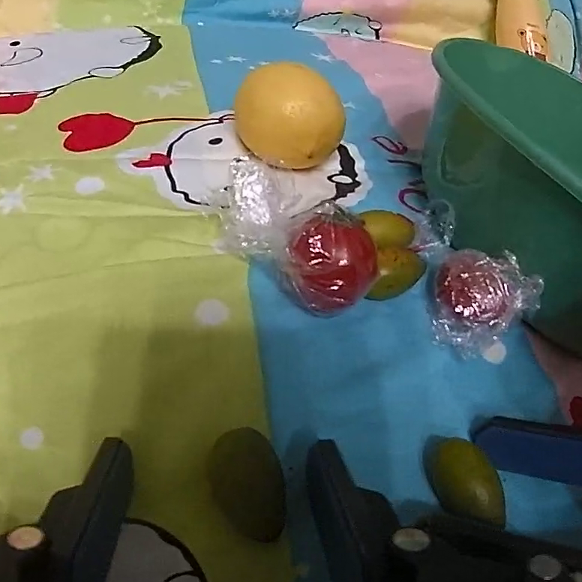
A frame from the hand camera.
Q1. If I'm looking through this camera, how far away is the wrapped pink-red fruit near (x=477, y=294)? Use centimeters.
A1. I'd estimate 15.0 cm.

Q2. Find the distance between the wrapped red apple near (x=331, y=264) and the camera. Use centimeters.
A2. 14.3 cm from the camera.

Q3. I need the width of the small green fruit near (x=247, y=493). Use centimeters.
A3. 2.0 cm, roughly.

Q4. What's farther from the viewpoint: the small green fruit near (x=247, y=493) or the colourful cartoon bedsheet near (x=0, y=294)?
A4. The colourful cartoon bedsheet is the farther one.

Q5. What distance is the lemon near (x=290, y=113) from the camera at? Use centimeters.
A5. The lemon near (x=290, y=113) sits about 19.0 cm away.

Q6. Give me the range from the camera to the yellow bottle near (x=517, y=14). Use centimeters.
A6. The depth is 35.0 cm.

